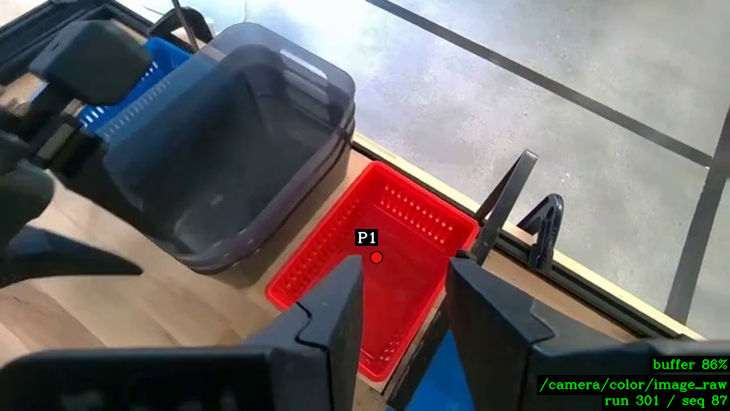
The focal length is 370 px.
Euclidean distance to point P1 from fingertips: 26.8 cm
